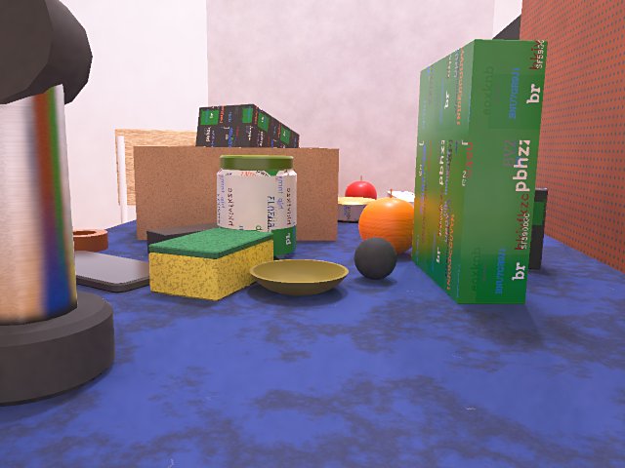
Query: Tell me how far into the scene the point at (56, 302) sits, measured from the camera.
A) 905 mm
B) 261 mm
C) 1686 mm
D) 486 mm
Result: B)
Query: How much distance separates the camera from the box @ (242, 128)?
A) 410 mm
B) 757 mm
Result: B)
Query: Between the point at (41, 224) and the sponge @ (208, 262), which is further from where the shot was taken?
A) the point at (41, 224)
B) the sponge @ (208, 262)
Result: B)
